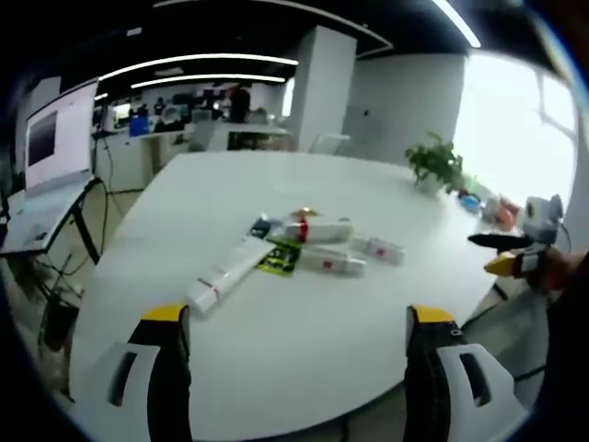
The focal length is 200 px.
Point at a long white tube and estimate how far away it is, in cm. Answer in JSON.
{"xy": [225, 274], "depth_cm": 26.9}
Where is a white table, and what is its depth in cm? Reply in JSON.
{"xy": [304, 175], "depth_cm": 79.4}
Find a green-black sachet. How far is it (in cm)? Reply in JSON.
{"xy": [282, 257], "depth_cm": 35.4}
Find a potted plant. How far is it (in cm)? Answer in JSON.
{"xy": [439, 163], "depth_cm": 79.1}
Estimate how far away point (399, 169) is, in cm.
133.1
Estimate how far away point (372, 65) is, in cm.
260.0
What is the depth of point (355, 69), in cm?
297.2
